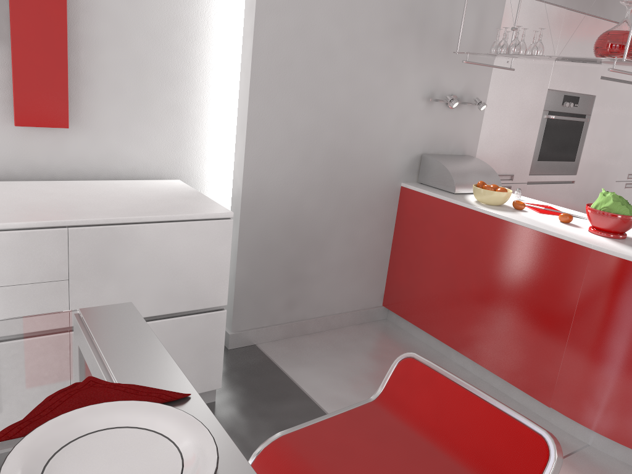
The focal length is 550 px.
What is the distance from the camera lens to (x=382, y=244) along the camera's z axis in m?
3.30

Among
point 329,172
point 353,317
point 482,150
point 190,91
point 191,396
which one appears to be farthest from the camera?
point 482,150

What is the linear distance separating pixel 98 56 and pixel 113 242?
3.02 ft

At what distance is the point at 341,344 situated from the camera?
3.08 metres

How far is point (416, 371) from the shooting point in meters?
1.21

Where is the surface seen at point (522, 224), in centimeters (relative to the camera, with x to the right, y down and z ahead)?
(97, -6, 257)

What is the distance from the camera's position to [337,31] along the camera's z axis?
8.85ft

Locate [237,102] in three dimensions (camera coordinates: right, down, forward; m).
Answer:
(-0.39, -0.67, 2.75)

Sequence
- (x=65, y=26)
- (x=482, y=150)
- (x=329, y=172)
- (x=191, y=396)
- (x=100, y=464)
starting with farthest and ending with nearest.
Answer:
1. (x=482, y=150)
2. (x=329, y=172)
3. (x=65, y=26)
4. (x=191, y=396)
5. (x=100, y=464)

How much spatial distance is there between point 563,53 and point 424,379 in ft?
10.8

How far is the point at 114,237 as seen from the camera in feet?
6.28

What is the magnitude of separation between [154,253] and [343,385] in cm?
118

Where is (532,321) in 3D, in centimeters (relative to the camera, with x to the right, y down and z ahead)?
(101, 39, 256)

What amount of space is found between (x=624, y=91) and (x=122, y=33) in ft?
12.3

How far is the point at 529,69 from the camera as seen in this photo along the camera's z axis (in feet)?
11.7

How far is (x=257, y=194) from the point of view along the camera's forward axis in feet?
8.93

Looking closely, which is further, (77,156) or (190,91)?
(190,91)

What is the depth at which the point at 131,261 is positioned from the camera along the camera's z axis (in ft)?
6.47

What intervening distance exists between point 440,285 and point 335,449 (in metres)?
2.08

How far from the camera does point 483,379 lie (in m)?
2.87

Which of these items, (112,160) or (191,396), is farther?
(112,160)

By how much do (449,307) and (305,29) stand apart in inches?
63.9

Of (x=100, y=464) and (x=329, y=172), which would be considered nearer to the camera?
(x=100, y=464)
